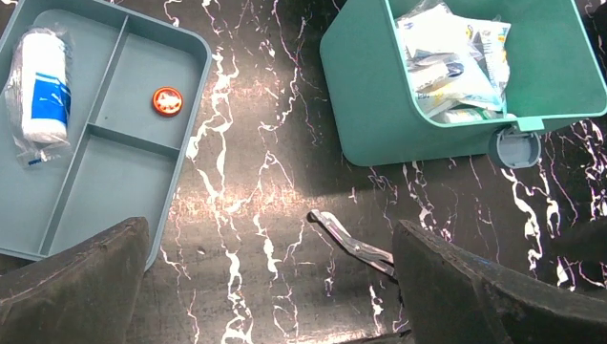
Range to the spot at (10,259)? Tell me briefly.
In this image, the depth of the spot at (10,259) is roughly 28.6cm.

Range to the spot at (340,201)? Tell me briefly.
In this image, the depth of the spot at (340,201) is roughly 40.0cm.

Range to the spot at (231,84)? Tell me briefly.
In this image, the depth of the spot at (231,84) is roughly 39.0cm.

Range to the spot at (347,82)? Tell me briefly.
In this image, the depth of the spot at (347,82) is roughly 38.2cm.

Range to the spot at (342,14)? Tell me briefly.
In this image, the depth of the spot at (342,14) is roughly 37.7cm.

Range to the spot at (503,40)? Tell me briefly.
In this image, the depth of the spot at (503,40) is roughly 43.1cm.

